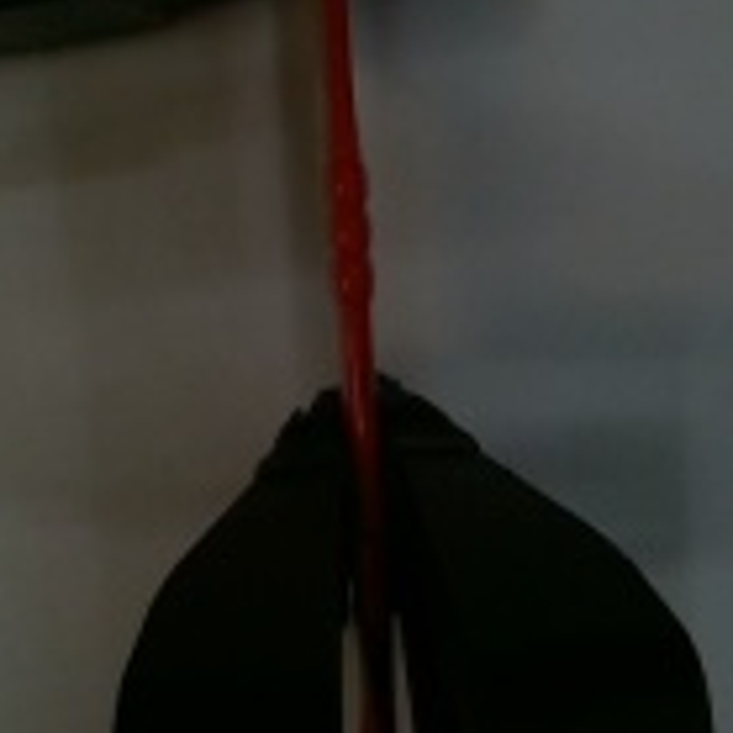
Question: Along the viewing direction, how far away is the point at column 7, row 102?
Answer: around 15 centimetres

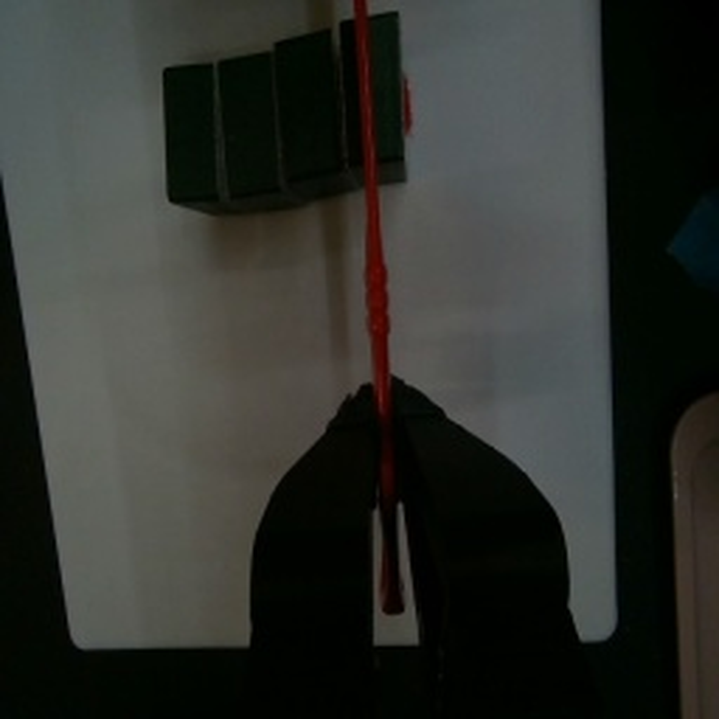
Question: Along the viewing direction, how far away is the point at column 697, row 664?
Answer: around 20 centimetres

